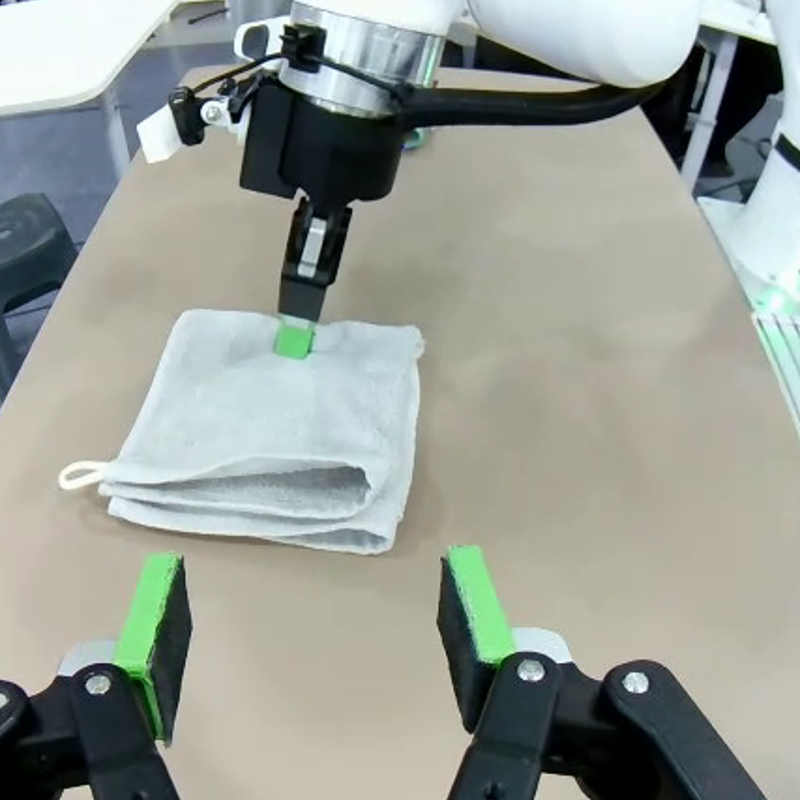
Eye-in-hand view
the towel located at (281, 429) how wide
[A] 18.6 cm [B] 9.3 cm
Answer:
[A]
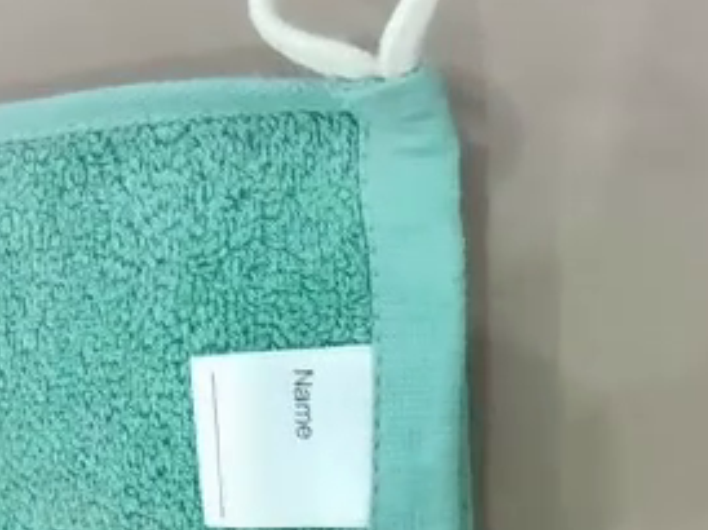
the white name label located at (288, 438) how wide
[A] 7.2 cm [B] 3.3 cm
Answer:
[B]
